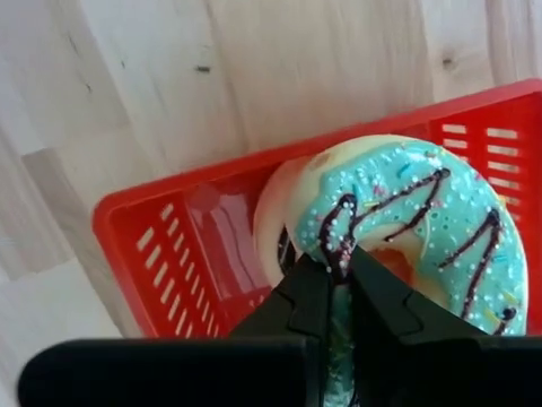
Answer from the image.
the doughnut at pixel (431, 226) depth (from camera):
10.4 cm
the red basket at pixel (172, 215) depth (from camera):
15.4 cm
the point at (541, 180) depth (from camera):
12.5 cm
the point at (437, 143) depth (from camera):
16.5 cm
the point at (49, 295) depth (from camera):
17.6 cm
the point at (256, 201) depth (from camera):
17.3 cm
